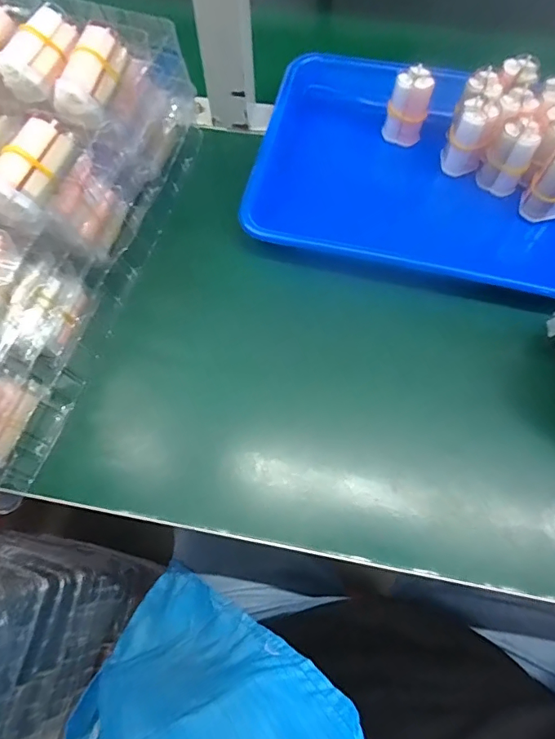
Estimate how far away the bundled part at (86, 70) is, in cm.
33.8
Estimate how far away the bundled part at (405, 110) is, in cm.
45.9
